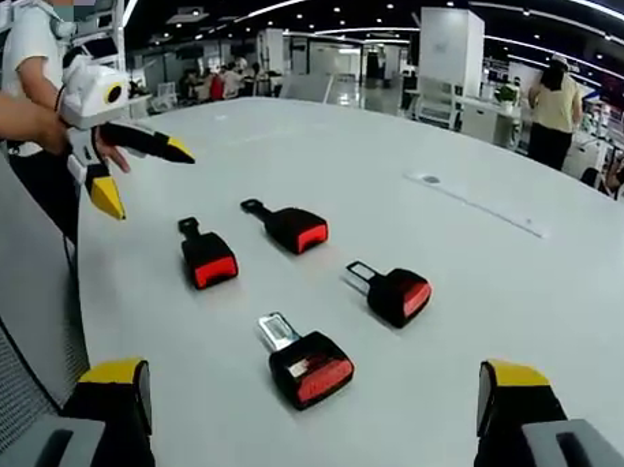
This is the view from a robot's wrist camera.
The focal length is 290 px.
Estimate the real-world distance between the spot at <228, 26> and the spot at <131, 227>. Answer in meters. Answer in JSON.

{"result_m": 7.662}

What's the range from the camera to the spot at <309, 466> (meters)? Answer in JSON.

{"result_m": 0.141}

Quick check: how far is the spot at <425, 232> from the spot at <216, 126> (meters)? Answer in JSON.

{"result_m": 0.937}

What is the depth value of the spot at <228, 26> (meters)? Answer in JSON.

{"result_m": 5.719}

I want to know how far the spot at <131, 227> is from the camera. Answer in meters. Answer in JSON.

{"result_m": 0.398}

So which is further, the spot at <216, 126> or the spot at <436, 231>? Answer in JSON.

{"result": "spot at <216, 126>"}

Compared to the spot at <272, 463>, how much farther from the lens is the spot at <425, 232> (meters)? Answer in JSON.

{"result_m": 0.249}

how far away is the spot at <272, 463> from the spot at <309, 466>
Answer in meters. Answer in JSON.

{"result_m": 0.024}

